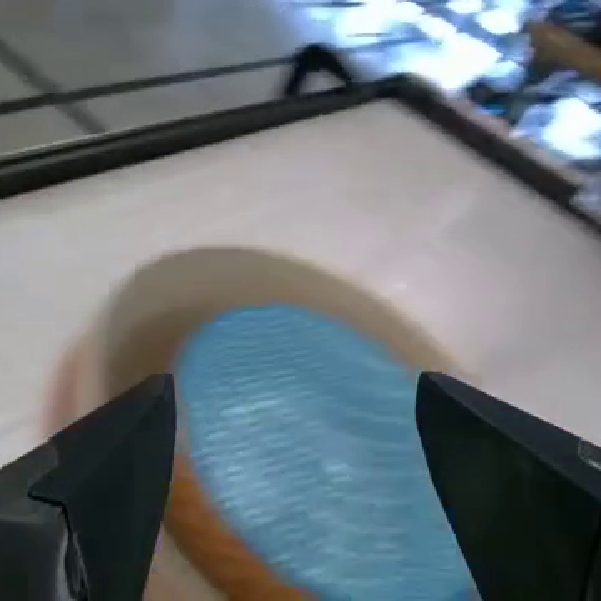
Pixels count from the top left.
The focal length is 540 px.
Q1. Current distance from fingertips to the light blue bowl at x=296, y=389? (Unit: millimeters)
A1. 81 mm.

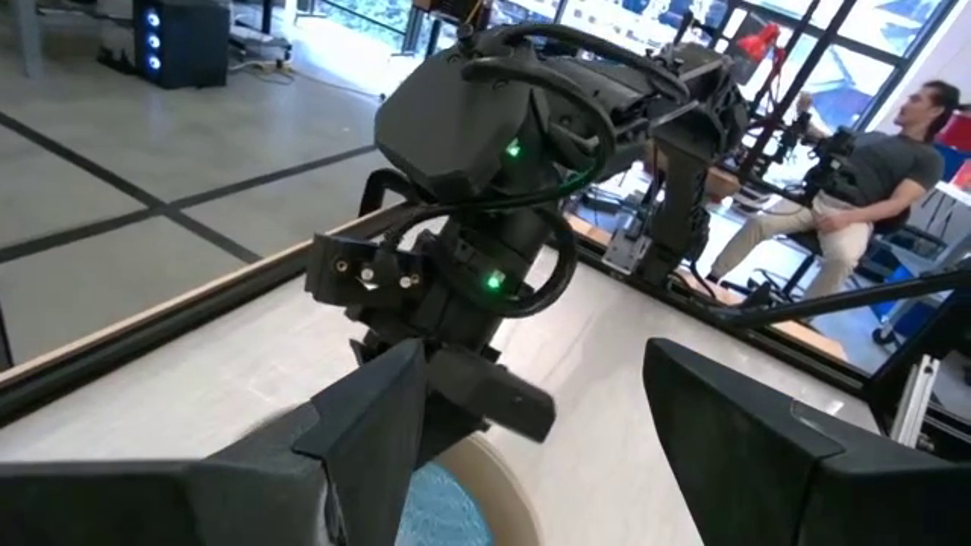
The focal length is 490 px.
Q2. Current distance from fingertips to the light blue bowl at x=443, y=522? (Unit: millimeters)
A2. 192 mm.

